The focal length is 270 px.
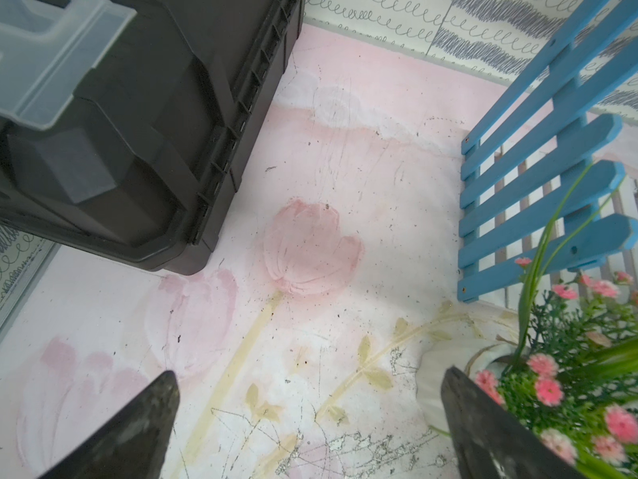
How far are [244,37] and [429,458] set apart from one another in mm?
377

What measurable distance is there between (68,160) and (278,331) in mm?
206

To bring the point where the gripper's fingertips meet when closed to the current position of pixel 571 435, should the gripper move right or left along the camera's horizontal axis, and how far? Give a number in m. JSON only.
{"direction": "right", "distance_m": 0.107}

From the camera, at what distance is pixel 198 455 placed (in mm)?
229

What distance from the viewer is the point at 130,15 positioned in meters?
0.137

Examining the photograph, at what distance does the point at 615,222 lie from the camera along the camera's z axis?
0.155 meters

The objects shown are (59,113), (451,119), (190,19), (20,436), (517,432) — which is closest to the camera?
(517,432)

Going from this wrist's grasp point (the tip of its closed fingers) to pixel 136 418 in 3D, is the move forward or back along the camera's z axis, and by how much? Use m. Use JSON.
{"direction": "back", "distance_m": 0.025}

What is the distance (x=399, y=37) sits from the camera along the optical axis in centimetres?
43.4

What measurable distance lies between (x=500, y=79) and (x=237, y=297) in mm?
518

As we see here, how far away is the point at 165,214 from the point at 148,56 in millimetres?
81

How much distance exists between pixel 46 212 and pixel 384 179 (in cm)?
31.1

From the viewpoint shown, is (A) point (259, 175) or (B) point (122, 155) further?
(A) point (259, 175)

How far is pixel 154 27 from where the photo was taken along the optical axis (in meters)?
0.139

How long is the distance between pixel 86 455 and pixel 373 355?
24.6 centimetres

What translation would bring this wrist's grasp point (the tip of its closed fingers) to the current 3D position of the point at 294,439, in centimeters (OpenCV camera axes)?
(-1.9, 11.8, 14.6)

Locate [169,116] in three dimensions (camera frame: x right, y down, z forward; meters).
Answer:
(-0.084, -0.065, 0.147)

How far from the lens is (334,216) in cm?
31.6

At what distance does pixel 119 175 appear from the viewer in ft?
0.412

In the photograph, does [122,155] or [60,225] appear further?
[60,225]

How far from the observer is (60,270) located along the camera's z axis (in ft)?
0.852

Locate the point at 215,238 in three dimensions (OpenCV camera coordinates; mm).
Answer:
(-105, -1, 271)

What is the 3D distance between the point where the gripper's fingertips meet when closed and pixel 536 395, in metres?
0.110

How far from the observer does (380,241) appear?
1.028 feet

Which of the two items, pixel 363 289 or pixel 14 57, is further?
pixel 363 289

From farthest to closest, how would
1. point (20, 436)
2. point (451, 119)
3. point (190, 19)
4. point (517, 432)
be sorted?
point (451, 119)
point (20, 436)
point (190, 19)
point (517, 432)

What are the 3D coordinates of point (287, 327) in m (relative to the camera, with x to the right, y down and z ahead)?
(-0.032, 0.083, 0.271)
